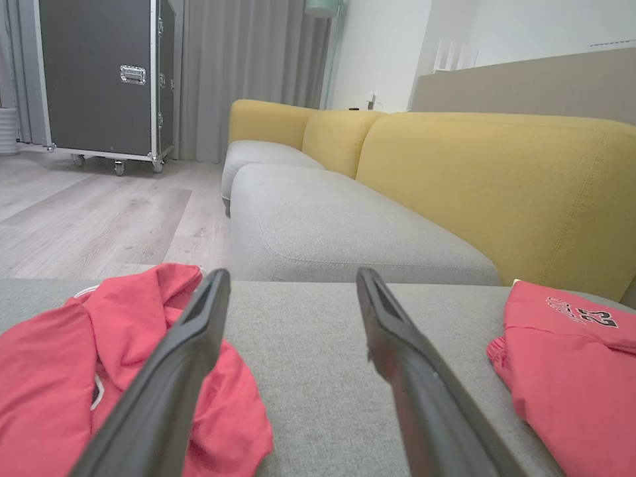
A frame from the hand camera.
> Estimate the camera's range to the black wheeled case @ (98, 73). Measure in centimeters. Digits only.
195.7
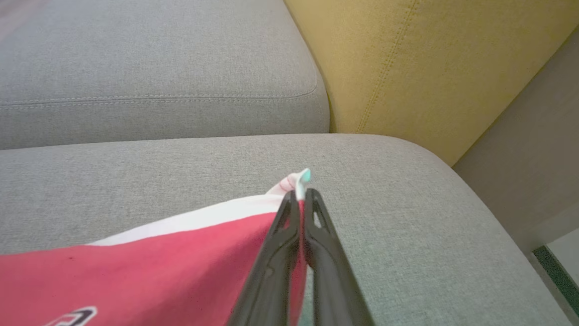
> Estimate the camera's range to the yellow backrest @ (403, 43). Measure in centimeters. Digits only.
31.9
